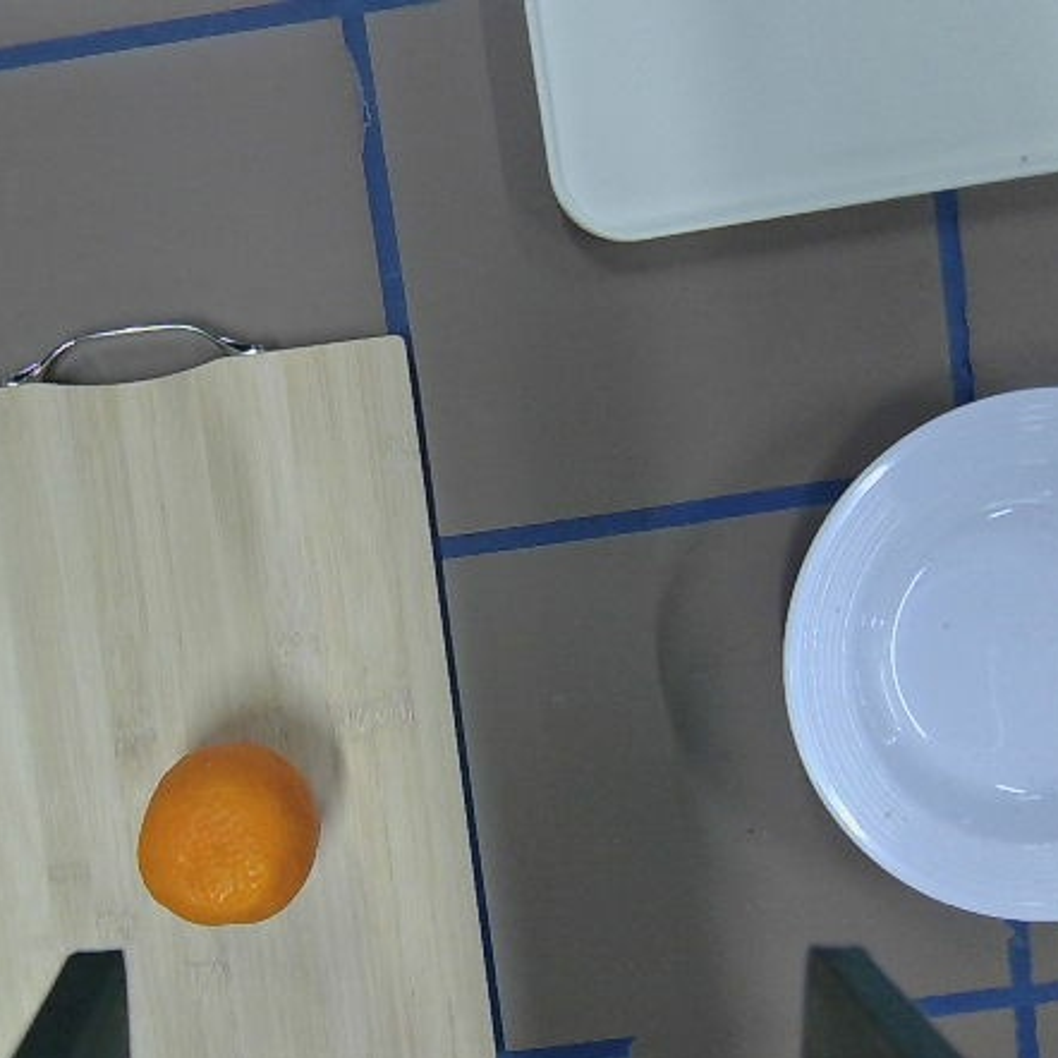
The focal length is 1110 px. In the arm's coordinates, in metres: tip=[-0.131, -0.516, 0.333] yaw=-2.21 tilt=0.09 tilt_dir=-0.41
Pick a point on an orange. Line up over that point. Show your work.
Orange: pixel (228, 829)
Going straight down, the gripper lands at: (421, 690)
Error right in the picture ≈ -0.074 m
Error up in the picture ≈ -0.043 m
Picture right, in the arm's axes = (cos(yaw), sin(yaw)) = (cos(-2.21), sin(-2.21)) = (-0.597, -0.803)
Picture up, in the arm's axes = (-sin(yaw), cos(yaw)) = (0.803, -0.597)
Move = error right · picture right + error up · picture up = -0.074 · (-0.597, -0.803) + (-0.043) · (0.803, -0.597) = (0.010, 0.085) m
Target = tip + move = (-0.131, -0.516) + (0.010, 0.085) = (-0.121, -0.431) m
Length of the move = √(0.010² + 0.085²) = 0.086 m
Lined up already (within 0.02 m)? 0.086 ≥ 0.02, so no
